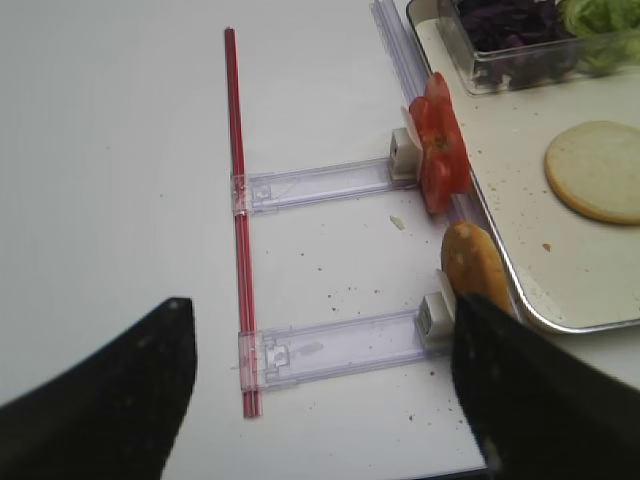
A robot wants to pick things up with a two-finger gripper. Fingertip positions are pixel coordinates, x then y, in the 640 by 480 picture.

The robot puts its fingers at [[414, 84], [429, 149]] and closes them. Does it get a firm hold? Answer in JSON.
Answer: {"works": false, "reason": "slips"}

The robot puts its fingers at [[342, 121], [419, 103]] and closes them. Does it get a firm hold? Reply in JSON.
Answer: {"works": false, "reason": "finger_hits_object"}

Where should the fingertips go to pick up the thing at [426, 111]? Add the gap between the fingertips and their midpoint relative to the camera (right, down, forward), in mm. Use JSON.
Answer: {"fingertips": [[378, 133], [472, 122]], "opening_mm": 71, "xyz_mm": [79, -67, 373]}

